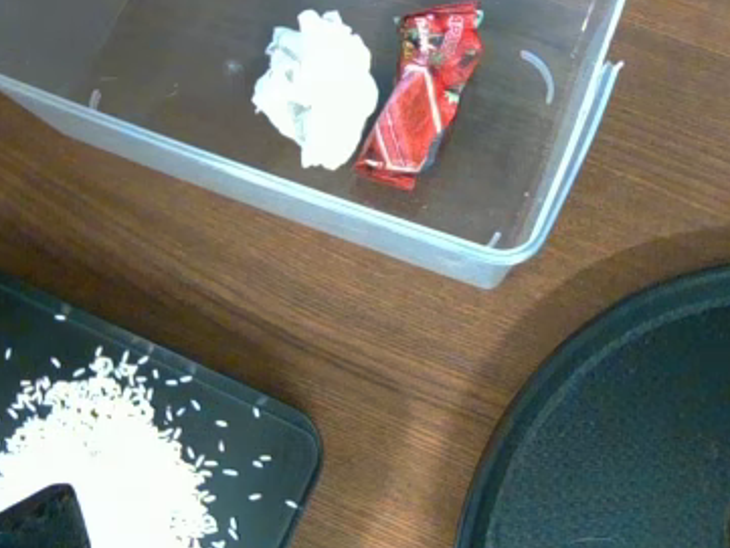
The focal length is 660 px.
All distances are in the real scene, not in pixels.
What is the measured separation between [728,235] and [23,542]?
1.258 feet

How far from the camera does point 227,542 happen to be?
1.136ft

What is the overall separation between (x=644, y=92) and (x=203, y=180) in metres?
0.271

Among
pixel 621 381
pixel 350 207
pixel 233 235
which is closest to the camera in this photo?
pixel 350 207

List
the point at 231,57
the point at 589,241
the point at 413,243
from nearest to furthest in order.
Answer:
the point at 413,243
the point at 589,241
the point at 231,57

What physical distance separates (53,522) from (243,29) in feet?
1.299

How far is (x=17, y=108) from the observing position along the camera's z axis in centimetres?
43.8

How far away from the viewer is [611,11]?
1.026ft

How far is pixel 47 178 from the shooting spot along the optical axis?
1.382 feet

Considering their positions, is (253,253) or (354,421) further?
(253,253)

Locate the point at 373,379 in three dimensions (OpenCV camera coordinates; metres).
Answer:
(0.005, 0.058, 0.364)

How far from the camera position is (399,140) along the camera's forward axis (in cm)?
37.0

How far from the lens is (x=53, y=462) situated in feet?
1.199

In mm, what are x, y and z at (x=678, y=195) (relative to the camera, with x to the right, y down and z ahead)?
(185, -47, 376)

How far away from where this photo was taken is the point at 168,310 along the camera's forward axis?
389 mm

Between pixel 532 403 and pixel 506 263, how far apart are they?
10.5 cm

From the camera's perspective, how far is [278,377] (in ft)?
1.215

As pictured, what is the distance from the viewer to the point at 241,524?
34.8cm

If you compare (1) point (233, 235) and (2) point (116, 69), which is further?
(2) point (116, 69)

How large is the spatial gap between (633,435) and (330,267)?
0.626 ft

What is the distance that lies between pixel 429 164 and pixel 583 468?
0.192m

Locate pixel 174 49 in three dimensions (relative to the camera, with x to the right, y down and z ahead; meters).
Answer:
(-0.122, -0.145, 0.435)
